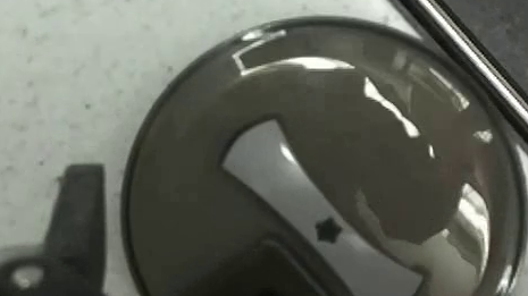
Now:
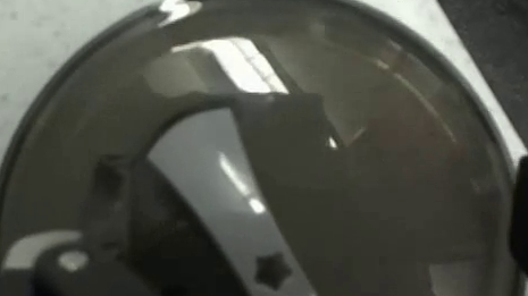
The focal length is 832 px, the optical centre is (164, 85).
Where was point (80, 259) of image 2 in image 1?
on the gripper
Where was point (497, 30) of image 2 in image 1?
out of view
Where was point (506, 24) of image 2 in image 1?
out of view
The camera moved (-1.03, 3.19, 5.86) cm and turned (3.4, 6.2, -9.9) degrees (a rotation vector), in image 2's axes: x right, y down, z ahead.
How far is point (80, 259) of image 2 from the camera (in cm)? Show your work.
In image 1: it moves with the camera, so can't triangulate
Estimated depth ≈ 11.9 cm
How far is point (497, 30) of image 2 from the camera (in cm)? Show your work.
In image 1: out of view, so can't triangulate
Estimated depth ≈ 100.8 cm
